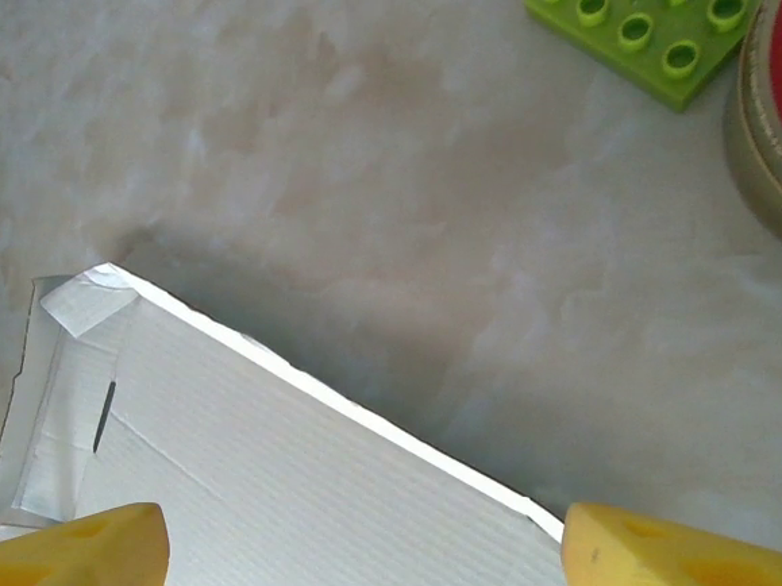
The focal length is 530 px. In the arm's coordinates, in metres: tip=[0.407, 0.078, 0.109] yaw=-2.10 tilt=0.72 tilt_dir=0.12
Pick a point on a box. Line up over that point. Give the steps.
Box: pixel (324, 529)
Spot straight below the gripper: (499, 461)
Offset right in the picture ≈ -0.069 m
Offset up in the picture ≈ -0.031 m
Picture right, in the arm's axes = (cos(yaw), sin(yaw)) = (cos(-2.10), sin(-2.10)) = (-0.505, -0.863)
Picture up, in the arm's axes = (-sin(yaw), cos(yaw)) = (0.863, -0.505)
Move = offset right × picture right + offset up × picture up = -0.069 × (-0.505, -0.863) + (-0.031) × (0.863, -0.505) = (0.008, 0.075) m
Target = tip + move = (0.407, 0.078) + (0.008, 0.075) = (0.415, 0.153) m
Distance to move = √(0.008² + 0.075²) = 0.075 m
Lined up before the move (within 0.02 m)? 0.075 ≥ 0.02, so no
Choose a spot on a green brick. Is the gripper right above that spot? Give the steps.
Green brick: pixel (669, 46)
Spot straight below the gripper: (499, 461)
Offset right in the picture ≈ 0.057 m
Offset up in the picture ≈ 0.123 m
Picture right, in the arm's axes = (cos(yaw), sin(yaw)) = (cos(-2.10), sin(-2.10)) = (-0.505, -0.863)
Picture up, in the arm's axes = (-sin(yaw), cos(yaw)) = (0.863, -0.505)
Move = offset right × picture right + offset up × picture up = 0.057 × (-0.505, -0.863) + 0.123 × (0.863, -0.505) = (0.077, -0.111) m
Target = tip + move = (0.407, 0.078) + (0.077, -0.111) = (0.484, -0.033) m
Distance to move = √(0.077² + (-0.111)²) = 0.135 m
Lined up (within 0.02 m)? 0.135 ≥ 0.02, so no
